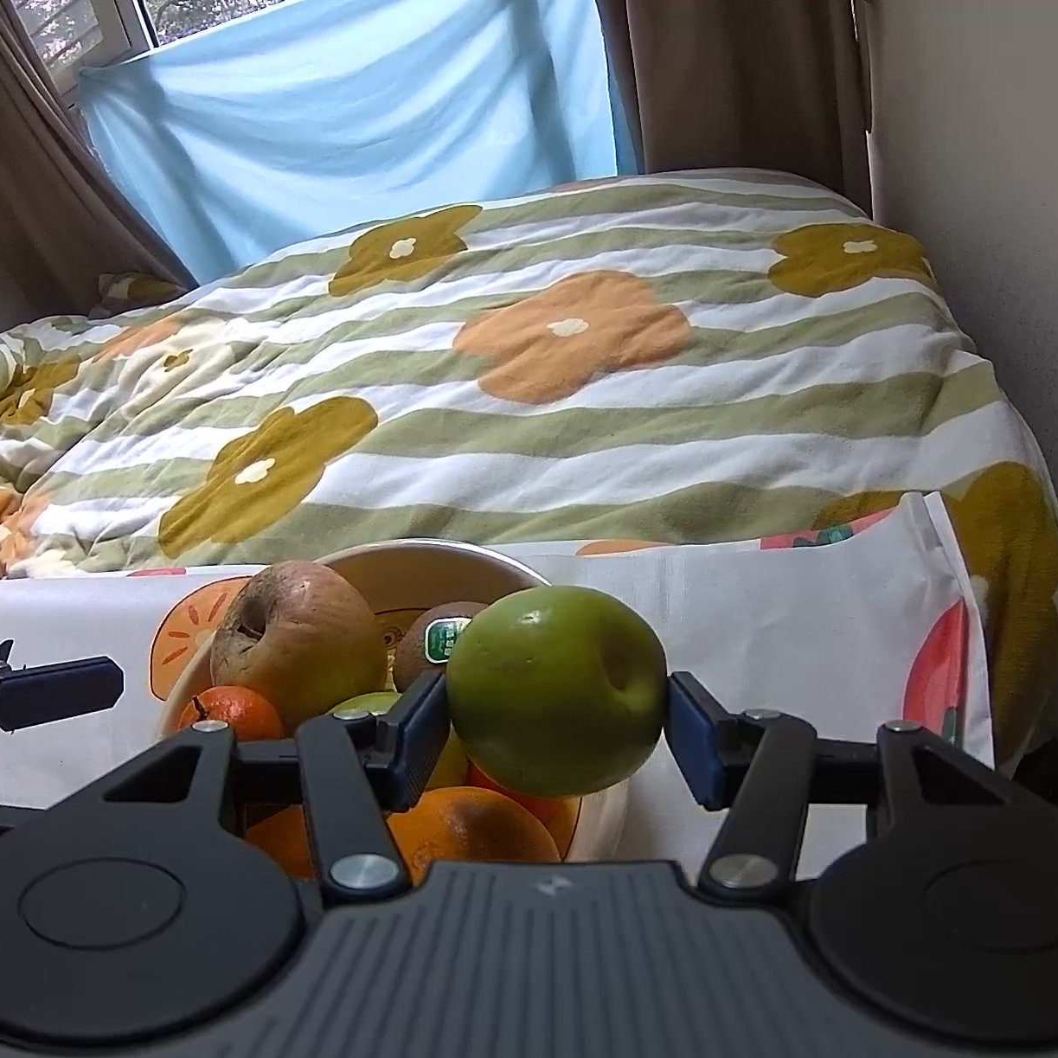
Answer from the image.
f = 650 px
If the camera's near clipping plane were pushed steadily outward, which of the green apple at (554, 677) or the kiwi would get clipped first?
the green apple
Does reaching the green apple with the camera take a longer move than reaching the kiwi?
no
